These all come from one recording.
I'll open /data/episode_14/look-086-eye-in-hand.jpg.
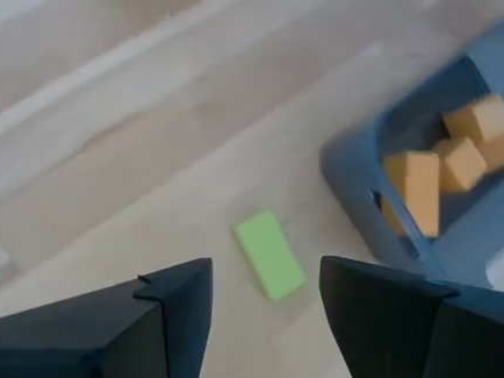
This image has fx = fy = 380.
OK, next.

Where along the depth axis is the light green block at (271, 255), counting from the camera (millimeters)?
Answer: About 267 mm.
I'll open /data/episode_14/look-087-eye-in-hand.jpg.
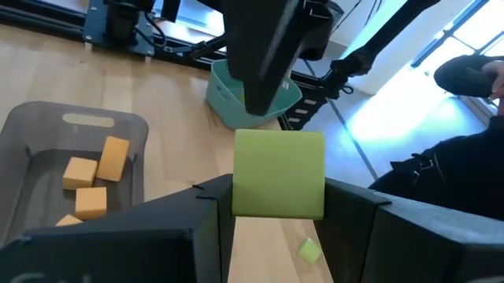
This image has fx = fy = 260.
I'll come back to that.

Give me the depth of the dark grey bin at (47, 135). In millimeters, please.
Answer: About 332 mm.
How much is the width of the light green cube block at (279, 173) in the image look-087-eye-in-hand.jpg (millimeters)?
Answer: About 35 mm.
